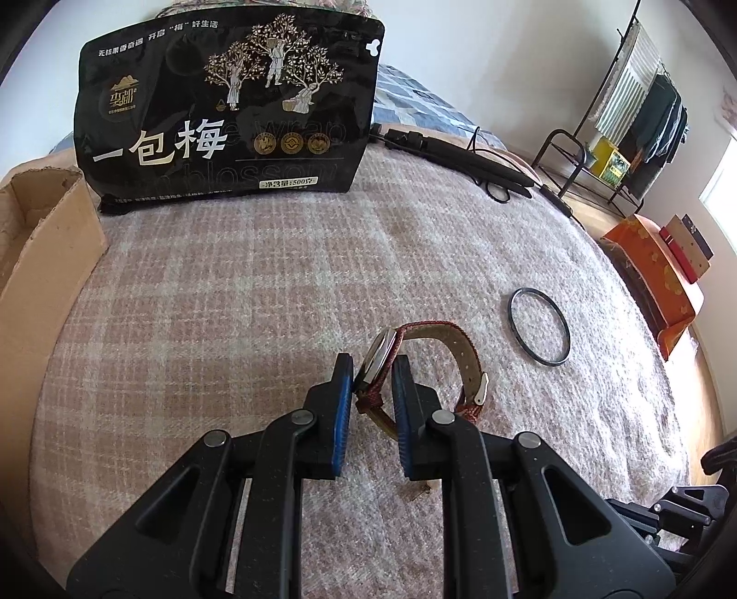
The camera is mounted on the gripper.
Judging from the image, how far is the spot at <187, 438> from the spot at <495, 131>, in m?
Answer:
2.058 metres.
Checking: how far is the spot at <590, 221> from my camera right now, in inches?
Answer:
54.5 inches.
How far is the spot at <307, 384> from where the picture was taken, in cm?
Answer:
13.0 centimetres.
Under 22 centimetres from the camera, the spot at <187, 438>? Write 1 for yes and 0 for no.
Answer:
1
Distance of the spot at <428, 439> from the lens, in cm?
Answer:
7.2 centimetres.
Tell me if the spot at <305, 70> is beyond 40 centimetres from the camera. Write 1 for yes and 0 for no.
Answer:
0
